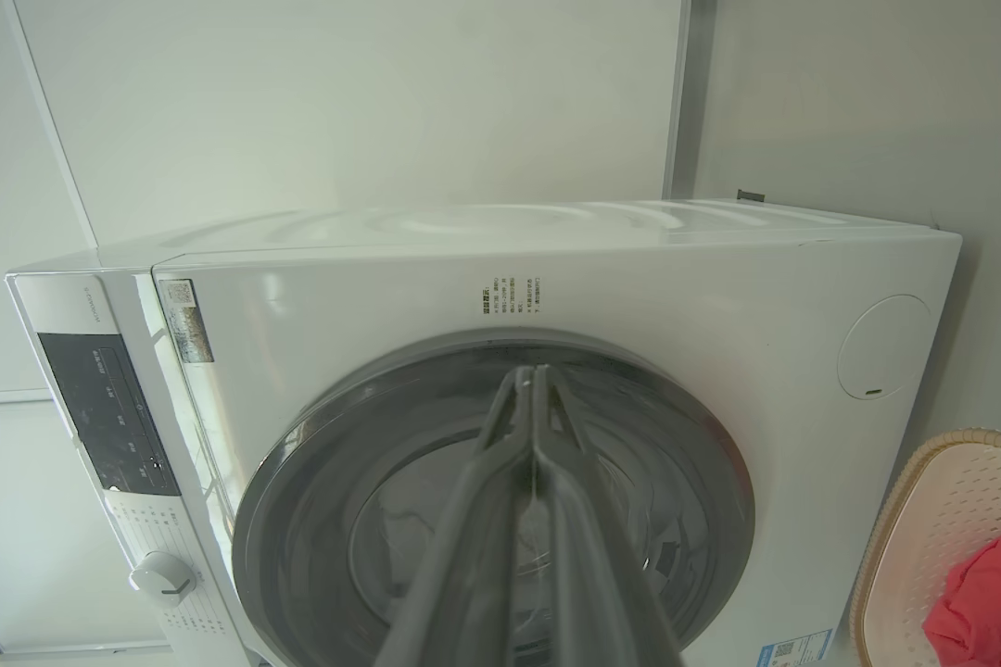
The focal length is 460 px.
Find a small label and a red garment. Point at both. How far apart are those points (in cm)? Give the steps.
Small label: pixel (510, 297), depth ~ 37.9 cm
Red garment: pixel (992, 626), depth ~ 34.8 cm
Gap across the image ~ 47.6 cm
Depth gap = 37.9 - 34.8 = 3.1 cm
Distance = sqrt(gap across the image**2 + depth gap**2) = sqrt(47.6**2 + 3.1**2) = 47.7 cm
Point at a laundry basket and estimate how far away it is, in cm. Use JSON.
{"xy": [983, 480], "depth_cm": 34.9}
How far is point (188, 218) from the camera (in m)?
0.821
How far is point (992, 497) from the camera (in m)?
0.356
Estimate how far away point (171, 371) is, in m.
0.369
